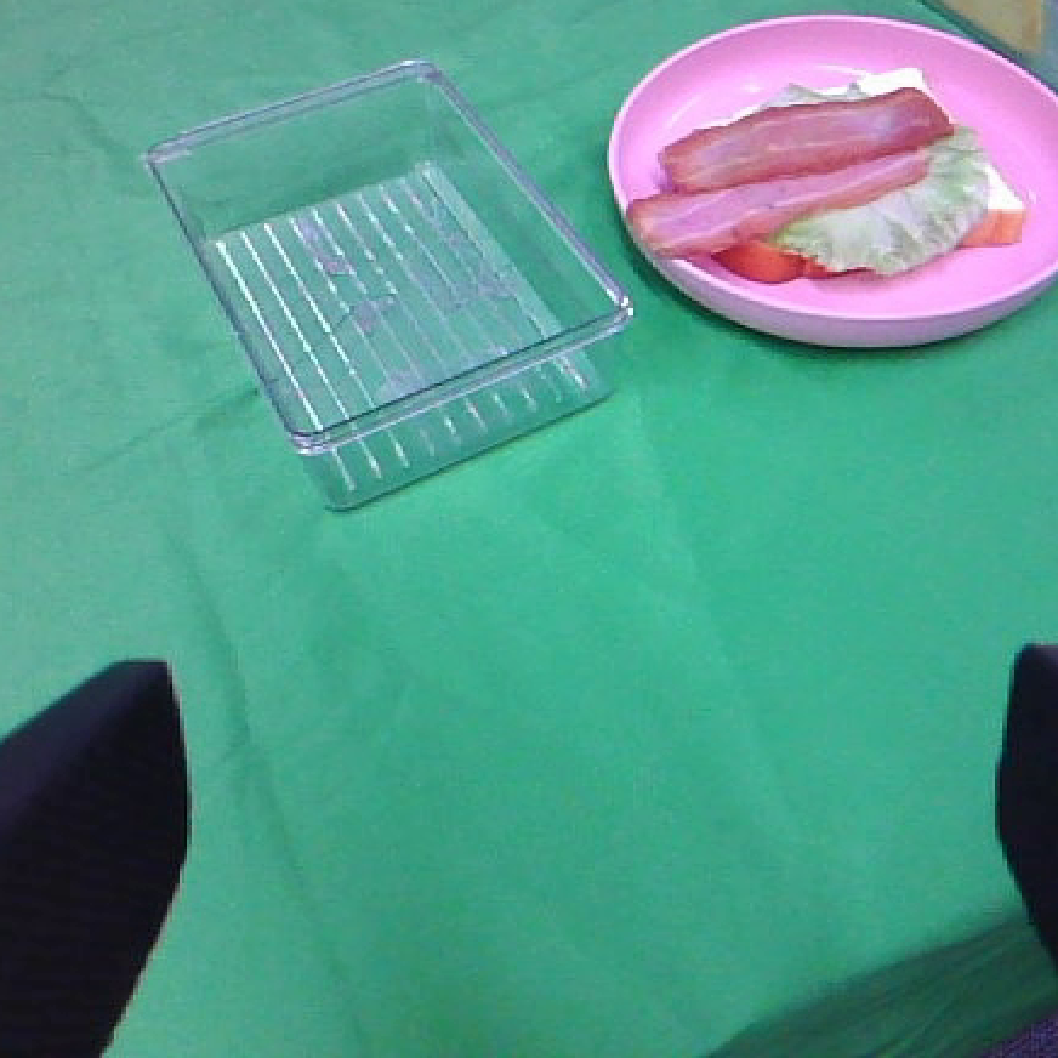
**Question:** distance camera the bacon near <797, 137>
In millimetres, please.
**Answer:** It's 525 millimetres away.

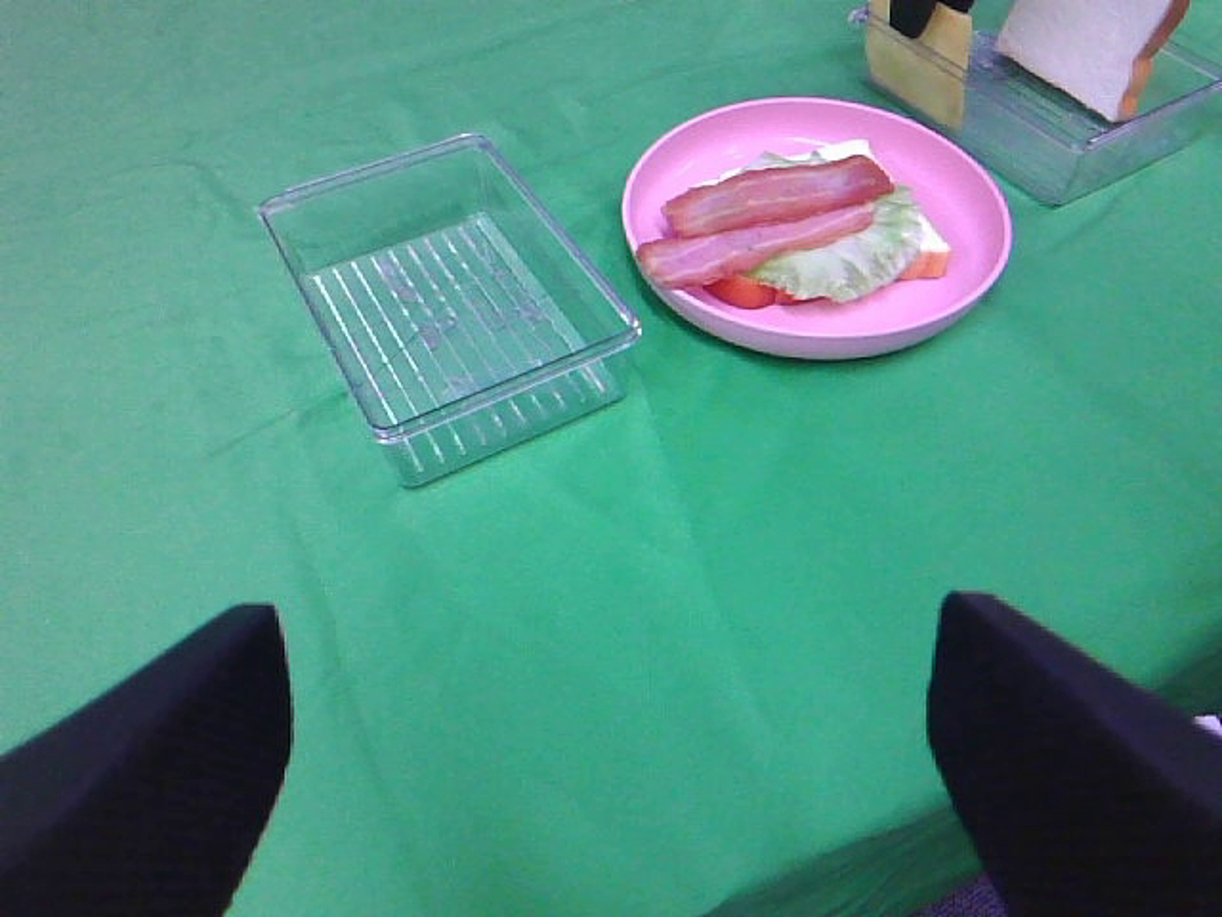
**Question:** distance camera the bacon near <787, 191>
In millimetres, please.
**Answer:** It's 527 millimetres away.

